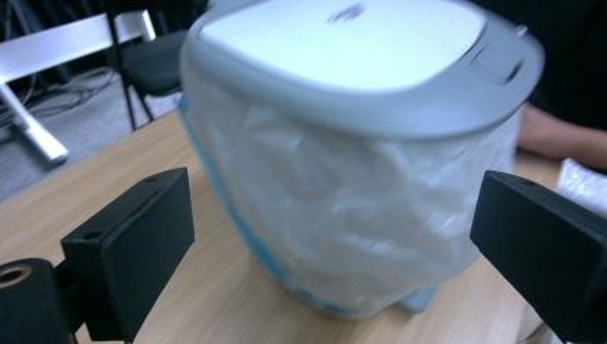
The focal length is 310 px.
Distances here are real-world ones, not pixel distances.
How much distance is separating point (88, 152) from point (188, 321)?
1.473 metres

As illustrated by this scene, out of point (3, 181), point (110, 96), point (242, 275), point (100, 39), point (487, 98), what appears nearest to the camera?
point (487, 98)

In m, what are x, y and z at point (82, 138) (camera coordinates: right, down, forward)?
(-1.099, -0.169, 1.530)

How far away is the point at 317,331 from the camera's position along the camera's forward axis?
11.92 inches

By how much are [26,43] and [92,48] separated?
277 millimetres

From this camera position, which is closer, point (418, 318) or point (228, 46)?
point (228, 46)

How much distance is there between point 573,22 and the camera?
94.7cm

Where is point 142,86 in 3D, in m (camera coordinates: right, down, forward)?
(-0.535, -0.284, 1.026)

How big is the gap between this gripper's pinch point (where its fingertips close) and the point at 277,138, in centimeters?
5.6

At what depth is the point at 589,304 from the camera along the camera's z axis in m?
0.063

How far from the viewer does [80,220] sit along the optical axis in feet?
1.332

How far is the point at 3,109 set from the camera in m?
1.556

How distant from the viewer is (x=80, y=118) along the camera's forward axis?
5.429 ft

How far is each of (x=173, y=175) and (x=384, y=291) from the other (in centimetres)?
17.6

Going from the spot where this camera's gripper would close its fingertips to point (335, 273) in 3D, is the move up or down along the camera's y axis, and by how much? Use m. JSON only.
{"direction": "down", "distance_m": 0.056}

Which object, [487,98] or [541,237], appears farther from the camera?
[487,98]

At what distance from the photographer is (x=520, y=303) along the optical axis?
31.5cm

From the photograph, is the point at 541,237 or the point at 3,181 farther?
the point at 3,181

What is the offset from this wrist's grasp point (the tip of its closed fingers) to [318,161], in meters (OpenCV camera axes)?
(-0.002, -0.013, 0.039)

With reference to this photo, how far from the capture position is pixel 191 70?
0.609 feet

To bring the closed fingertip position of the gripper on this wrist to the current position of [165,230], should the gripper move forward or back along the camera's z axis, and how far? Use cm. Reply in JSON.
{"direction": "back", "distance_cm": 3.5}

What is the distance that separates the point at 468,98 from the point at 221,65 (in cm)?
12.5

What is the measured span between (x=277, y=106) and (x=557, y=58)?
1.258m

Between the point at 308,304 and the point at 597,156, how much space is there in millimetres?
428

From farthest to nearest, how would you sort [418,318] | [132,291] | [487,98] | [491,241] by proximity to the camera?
1. [418,318]
2. [487,98]
3. [491,241]
4. [132,291]

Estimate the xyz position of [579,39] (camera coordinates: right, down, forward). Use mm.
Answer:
(859, -414, 963)

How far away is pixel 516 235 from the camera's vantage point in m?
0.079
